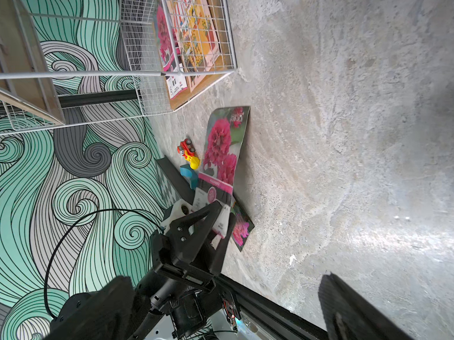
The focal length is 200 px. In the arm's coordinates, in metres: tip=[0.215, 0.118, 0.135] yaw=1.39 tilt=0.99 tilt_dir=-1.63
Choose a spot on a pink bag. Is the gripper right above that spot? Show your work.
Pink bag: at (224, 142)
Where the gripper would land: (369, 185)
Offset right in the picture ≈ -0.192 m
Offset up in the picture ≈ -0.034 m (as if seen from straight overhead; perspective puts the point's pixel above the landing spot)
Picture right, in the arm's axes = (cos(yaw), sin(yaw)) = (cos(1.39), sin(1.39)) = (0.180, 0.984)
Picture up, in the arm's axes = (-sin(yaw), cos(yaw)) = (-0.984, 0.180)
Move = offset right · picture right + offset up · picture up = -0.192 · (0.180, 0.984) + (-0.034) · (-0.984, 0.180) = (-0.001, -0.195) m
Goal = tip + move = (0.215, 0.118) + (-0.001, -0.195) = (0.214, -0.077) m
Length of the move = √((-0.001)² + (-0.195)²) = 0.195 m
Lined up (within 0.02 m)? 0.195 ≥ 0.02, so no
